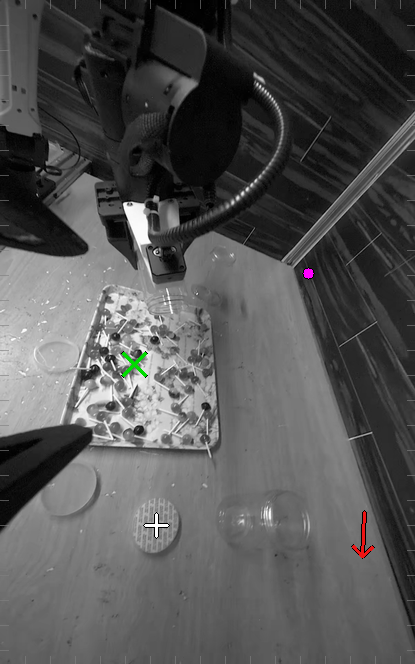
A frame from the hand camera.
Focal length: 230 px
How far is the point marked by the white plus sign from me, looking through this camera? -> approx. 27.9 cm
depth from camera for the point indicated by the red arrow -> approx. 37.5 cm
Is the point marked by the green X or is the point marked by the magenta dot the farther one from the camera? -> the point marked by the magenta dot
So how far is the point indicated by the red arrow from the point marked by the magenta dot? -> approx. 75.4 cm
